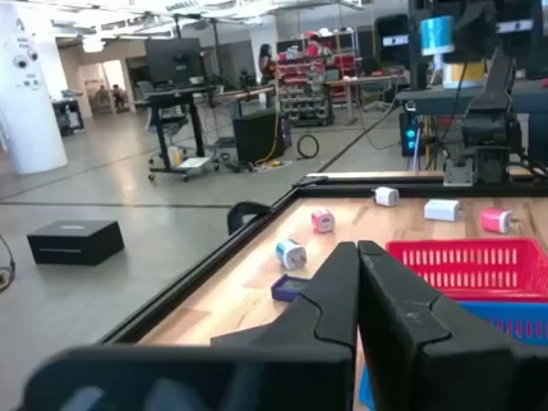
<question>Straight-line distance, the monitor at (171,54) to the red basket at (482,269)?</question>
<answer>384.6 centimeters.</answer>
